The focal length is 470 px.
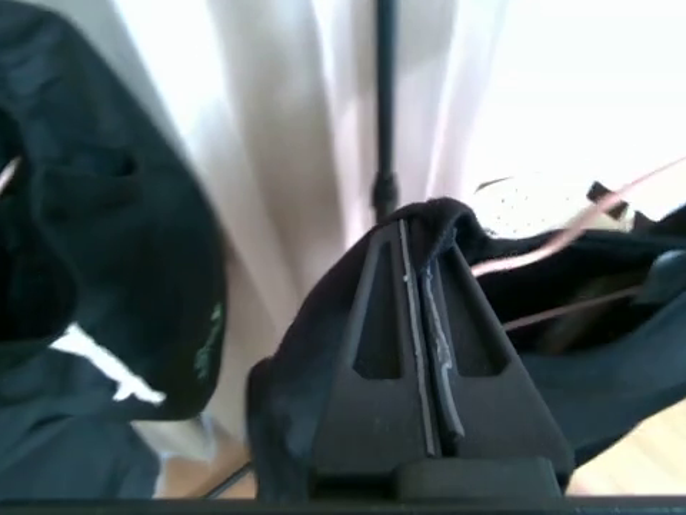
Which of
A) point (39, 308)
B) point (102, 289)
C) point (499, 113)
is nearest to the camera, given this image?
point (39, 308)

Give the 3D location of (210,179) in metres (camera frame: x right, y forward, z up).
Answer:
(-0.162, 0.583, 0.096)

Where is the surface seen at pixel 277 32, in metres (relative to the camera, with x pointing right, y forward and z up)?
(-0.069, 0.498, 0.241)

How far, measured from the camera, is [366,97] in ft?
2.13

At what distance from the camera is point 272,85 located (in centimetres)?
54.3

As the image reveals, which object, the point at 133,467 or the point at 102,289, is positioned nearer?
the point at 102,289

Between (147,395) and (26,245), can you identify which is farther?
(147,395)

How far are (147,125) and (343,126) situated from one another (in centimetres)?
28.0

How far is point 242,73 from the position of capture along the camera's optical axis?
512mm

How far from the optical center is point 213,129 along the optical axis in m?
0.54

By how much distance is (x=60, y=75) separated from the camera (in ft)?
1.17

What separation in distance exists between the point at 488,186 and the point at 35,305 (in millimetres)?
1090

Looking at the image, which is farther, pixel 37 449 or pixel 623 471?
pixel 623 471

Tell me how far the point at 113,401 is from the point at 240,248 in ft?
1.06

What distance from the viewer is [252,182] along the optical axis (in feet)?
2.09

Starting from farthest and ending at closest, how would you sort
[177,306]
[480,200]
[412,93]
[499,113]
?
[480,200] > [499,113] > [412,93] > [177,306]

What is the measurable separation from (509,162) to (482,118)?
0.28 metres

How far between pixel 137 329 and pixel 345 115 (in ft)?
1.25

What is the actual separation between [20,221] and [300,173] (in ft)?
1.32

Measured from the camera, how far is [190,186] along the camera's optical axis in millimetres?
531

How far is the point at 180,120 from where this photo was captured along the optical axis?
0.50m

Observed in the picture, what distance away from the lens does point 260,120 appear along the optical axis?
1.871 feet

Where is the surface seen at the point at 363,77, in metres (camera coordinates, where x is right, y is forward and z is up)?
(0.028, 0.611, 0.238)
